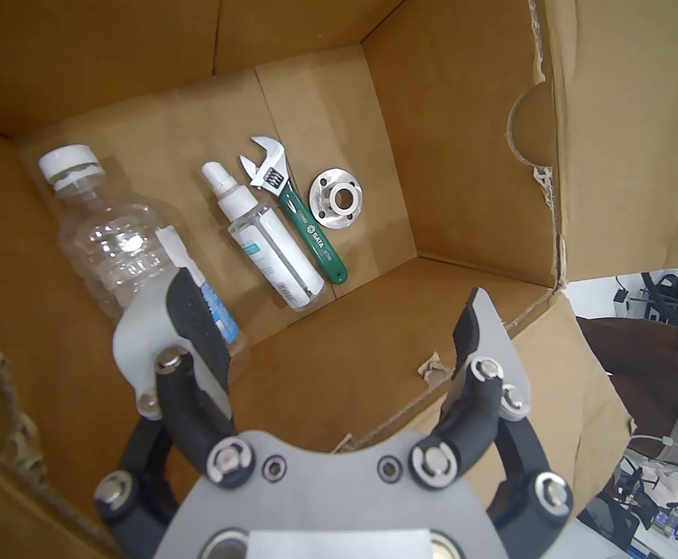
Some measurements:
* **range the surface at (189, 149) to the surface at (272, 74):** 9 centimeters
* **the surface at (453, 65)–the surface at (309, 64) distance:** 11 centimeters
* **depth to the surface at (309, 64):** 22 centimeters
* **the surface at (178, 34) observed depth:** 13 centimeters
* **the surface at (272, 74) camera depth:** 21 centimeters
